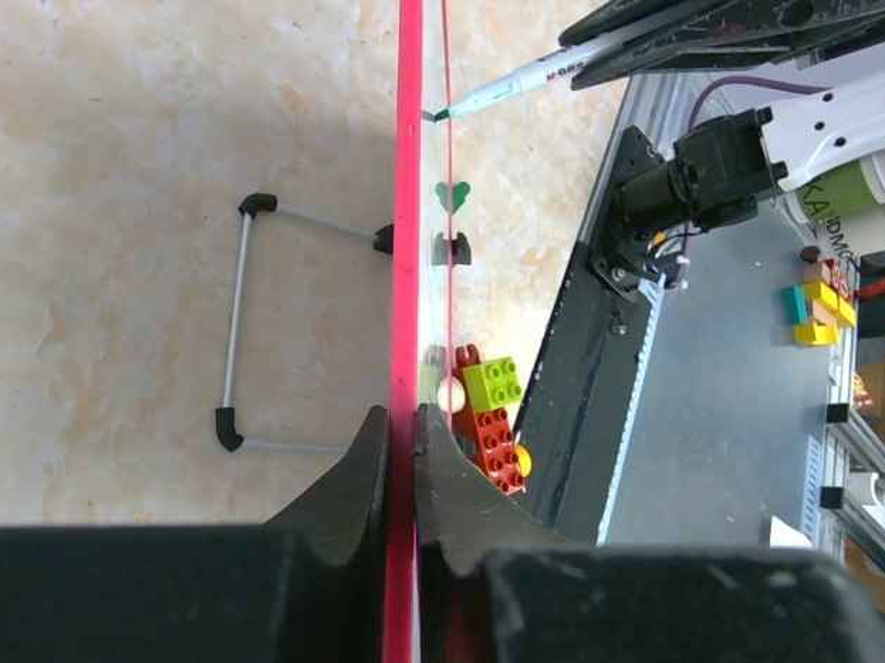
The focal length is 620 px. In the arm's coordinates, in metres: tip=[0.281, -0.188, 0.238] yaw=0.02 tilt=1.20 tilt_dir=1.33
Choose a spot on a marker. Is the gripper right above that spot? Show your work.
Marker: at (564, 63)
Going straight down, the gripper lands at: (176, 461)
Error right in the image: about 0.078 m
Error up in the image: about 0.143 m
Image right, in the arm's axes = (cos(yaw), sin(yaw)) = (cos(0.02), sin(0.02)) = (1.000, 0.020)
Image up, in the arm's axes = (-sin(yaw), cos(yaw)) = (-0.020, 1.000)
Move = error right * image right + error up * image up = 0.078 * (1.000, 0.020) + 0.143 * (-0.020, 1.000) = (0.075, 0.145) m
Goal = tip + move = (0.281, -0.188) + (0.075, 0.145) = (0.356, -0.043) m
Length of the move = sqrt(0.075^2 + 0.145^2) = 0.163 m
Lined up (within 0.02 m)? 0.163 >= 0.02, so no
